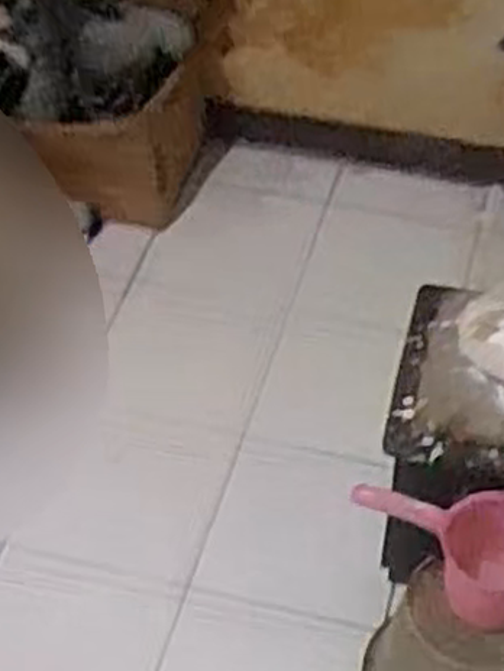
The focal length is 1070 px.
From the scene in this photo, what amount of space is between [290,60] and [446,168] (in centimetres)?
36.5

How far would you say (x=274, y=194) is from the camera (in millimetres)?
2171

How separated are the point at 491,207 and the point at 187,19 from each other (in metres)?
0.669

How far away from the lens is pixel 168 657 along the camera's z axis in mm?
1530

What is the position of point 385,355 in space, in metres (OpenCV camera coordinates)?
(0.232, 0.035, 1.857)

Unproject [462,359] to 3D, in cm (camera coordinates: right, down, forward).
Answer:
(26.0, 3.0, 131.8)

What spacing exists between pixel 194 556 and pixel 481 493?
0.533 metres

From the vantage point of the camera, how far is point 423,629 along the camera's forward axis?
133.3cm

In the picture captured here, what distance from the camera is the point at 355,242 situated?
202.1 cm

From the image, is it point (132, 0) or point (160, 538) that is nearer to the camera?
point (160, 538)

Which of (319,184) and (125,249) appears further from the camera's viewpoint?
(319,184)

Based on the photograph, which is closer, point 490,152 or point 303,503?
point 303,503

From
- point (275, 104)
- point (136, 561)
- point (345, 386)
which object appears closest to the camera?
point (136, 561)

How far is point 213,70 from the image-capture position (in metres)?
1.955

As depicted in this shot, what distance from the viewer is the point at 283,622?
5.082 ft

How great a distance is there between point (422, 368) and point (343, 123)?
85.7cm

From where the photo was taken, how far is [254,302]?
6.249ft

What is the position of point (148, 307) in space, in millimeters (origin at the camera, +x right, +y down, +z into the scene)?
(-176, -45, 1867)

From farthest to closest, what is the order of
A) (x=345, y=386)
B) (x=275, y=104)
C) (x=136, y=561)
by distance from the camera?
(x=275, y=104) → (x=345, y=386) → (x=136, y=561)

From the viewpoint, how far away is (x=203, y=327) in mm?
1865

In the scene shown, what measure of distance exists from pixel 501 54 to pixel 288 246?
0.489 meters

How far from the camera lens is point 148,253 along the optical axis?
194.6 centimetres

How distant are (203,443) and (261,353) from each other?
20.3 centimetres
